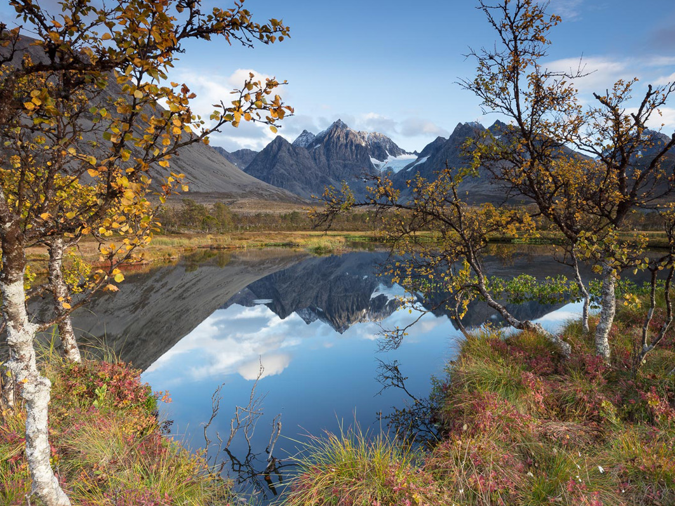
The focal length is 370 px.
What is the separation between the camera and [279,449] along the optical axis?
10.1m

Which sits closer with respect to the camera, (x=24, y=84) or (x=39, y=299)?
(x=24, y=84)

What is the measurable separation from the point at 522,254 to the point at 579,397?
177 feet

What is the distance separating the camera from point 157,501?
551cm

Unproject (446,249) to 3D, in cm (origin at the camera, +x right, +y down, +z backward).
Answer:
(385, -9, -1254)

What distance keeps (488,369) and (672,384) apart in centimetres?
452

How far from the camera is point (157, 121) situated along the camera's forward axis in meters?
3.72

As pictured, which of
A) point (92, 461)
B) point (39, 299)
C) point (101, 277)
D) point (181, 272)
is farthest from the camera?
point (181, 272)

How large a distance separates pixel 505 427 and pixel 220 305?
93.7 feet

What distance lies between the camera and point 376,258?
214 ft

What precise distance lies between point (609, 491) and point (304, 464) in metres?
5.45

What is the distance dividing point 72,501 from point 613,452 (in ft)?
29.8

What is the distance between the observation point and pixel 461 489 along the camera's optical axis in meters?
5.94

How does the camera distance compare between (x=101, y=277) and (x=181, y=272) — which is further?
(x=181, y=272)

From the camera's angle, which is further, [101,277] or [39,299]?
[39,299]

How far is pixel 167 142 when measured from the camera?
150 inches

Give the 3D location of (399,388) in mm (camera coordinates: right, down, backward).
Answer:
(2391, 5141, -13462)

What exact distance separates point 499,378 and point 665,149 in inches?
273

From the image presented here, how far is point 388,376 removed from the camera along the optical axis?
14.8m

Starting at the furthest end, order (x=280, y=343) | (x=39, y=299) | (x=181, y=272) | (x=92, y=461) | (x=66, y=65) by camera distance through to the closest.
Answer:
1. (x=181, y=272)
2. (x=39, y=299)
3. (x=280, y=343)
4. (x=92, y=461)
5. (x=66, y=65)

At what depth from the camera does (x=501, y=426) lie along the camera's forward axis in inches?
305

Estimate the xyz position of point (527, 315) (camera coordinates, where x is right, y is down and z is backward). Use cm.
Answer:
(1249, 415, -2265)

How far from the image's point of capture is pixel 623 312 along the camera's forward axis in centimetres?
1522
